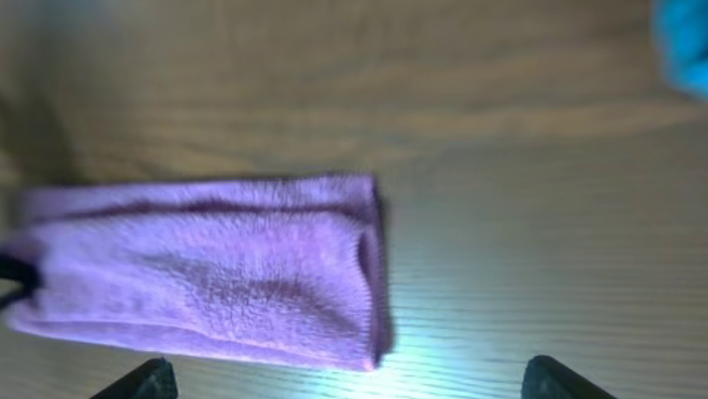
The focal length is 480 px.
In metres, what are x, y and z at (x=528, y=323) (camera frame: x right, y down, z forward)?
(0.089, 0.064, 0.246)

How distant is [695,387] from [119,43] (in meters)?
0.397

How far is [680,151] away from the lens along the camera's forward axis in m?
0.218

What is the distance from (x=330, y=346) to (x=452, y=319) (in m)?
0.077

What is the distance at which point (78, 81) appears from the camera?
0.358 metres

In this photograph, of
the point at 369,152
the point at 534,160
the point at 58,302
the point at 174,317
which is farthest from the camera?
the point at 58,302

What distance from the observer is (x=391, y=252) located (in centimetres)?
27.2

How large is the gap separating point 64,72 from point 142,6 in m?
0.089

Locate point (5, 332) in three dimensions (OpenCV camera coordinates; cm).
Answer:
(-30.8, 11.8, 41.2)

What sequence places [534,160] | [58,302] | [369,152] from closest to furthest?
[534,160] < [369,152] < [58,302]

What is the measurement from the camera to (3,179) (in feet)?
1.310

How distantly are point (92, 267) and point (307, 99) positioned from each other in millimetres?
218

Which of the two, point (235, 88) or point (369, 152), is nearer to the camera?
point (369, 152)

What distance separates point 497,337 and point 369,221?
0.092 m

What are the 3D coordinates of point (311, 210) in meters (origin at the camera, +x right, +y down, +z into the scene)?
(-0.026, 0.007, 0.289)

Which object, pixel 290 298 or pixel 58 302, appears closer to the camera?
pixel 290 298

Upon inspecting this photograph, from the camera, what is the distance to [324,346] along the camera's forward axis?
29.0 cm

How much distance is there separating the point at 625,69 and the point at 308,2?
17.1 centimetres

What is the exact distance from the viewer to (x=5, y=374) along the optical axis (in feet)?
1.368

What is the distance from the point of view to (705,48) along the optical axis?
0.198 meters

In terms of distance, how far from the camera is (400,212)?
269 millimetres

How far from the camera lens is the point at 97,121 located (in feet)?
1.159

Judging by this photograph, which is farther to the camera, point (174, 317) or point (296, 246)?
point (174, 317)
